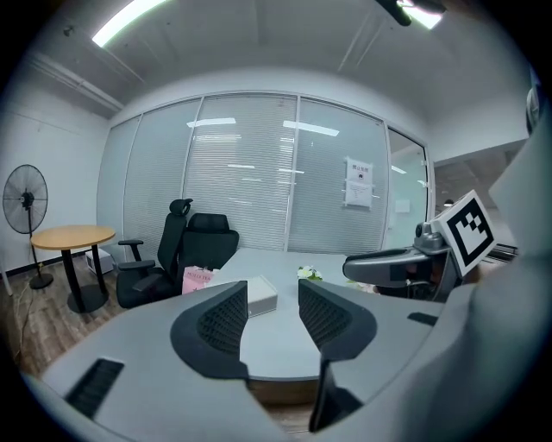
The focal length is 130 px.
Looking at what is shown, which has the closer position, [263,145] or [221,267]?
[221,267]

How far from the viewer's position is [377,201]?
1204 millimetres

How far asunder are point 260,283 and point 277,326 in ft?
0.586

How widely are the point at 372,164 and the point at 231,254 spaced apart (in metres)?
1.691

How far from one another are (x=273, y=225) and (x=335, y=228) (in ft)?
1.987

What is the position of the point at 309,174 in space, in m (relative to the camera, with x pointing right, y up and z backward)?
(0.317, 0.419, -1.170)

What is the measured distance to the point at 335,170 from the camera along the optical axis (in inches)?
46.22

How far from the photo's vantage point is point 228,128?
1129 millimetres

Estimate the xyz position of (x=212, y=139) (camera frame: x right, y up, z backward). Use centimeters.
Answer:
(-63.9, 81.3, -112.9)

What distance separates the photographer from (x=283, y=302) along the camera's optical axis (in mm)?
481

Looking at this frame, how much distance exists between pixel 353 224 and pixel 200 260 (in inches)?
56.60

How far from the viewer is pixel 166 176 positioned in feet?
3.737

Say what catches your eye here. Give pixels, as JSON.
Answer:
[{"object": "pedestal fan", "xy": [24, 201]}]

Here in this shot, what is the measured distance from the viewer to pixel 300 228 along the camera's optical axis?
1189 millimetres

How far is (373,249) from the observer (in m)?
1.233

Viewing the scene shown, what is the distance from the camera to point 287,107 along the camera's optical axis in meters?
1.138

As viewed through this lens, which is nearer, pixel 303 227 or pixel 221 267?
pixel 221 267

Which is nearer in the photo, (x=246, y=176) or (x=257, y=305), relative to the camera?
(x=257, y=305)
